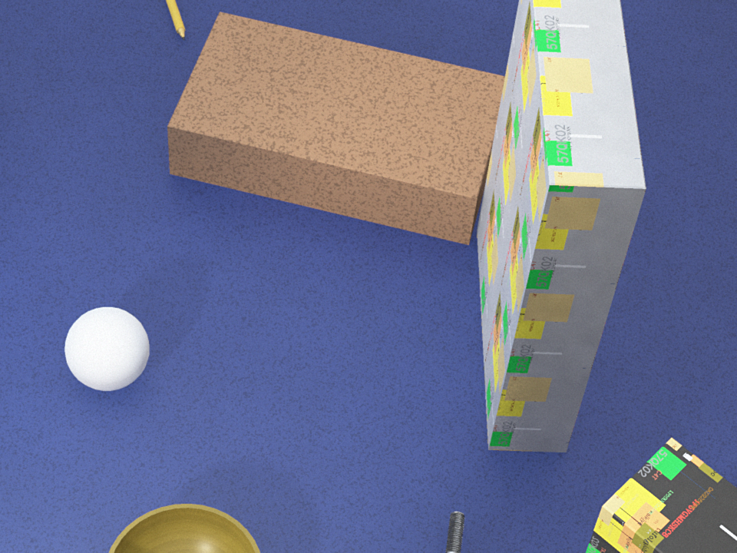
The photo places the box seen at [555, 216] at a depth of 36.1 inches.
Relative to the camera, the bolt seen at [455, 532] sits at a depth of 41.6 inches.
The depth at the ball seen at [107, 349] is 42.6 inches.
The z-distance from the camera to the point at [490, 405] is 43.8 inches.
From the viewpoint of this photo, the point at [692, 39] is 54.1 inches away.
Between the bolt seen at [455, 532] and the ball seen at [107, 349], the distance is 10.2 inches.
The camera is separated from the point at [319, 496] by 42.7 inches.
